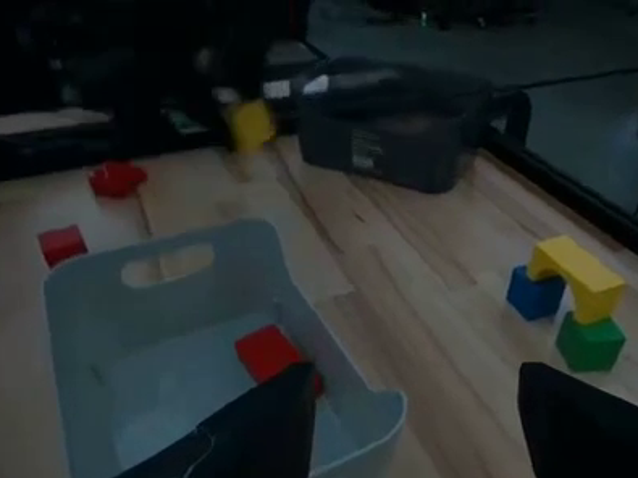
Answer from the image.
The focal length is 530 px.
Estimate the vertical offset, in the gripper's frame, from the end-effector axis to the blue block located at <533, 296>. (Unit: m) 0.083 metres down.
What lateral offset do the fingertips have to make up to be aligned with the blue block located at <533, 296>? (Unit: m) 0.108 metres to the right.
